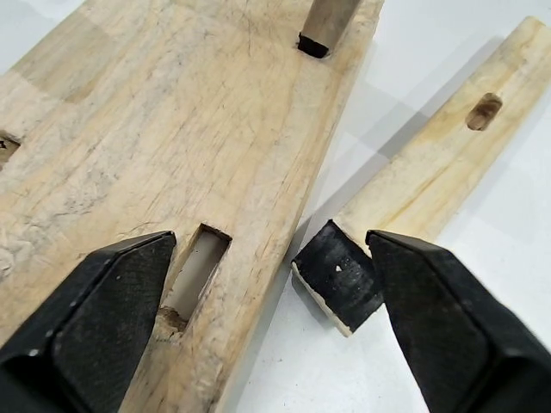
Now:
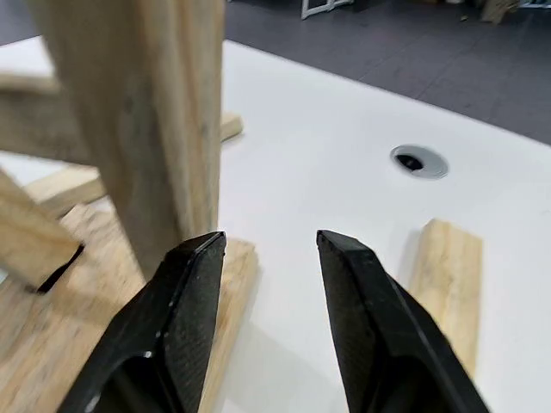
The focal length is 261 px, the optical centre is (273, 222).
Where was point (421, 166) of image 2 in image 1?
out of view
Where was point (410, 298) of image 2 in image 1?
on the gripper
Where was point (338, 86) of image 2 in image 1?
out of view
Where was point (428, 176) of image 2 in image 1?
out of view
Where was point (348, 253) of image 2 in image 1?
on the gripper
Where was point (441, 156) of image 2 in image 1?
out of view
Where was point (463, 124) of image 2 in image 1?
out of view
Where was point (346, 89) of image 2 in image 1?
out of view
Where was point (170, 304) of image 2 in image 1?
on the gripper
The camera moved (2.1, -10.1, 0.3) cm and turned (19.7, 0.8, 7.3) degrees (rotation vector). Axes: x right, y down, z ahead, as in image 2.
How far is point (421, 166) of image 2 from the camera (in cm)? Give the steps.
In image 1: out of view, so can't triangulate
Depth by eye ≈ 26.4 cm
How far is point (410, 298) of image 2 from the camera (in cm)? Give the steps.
In image 1: it moves with the camera, so can't triangulate
Depth by eye ≈ 6.3 cm
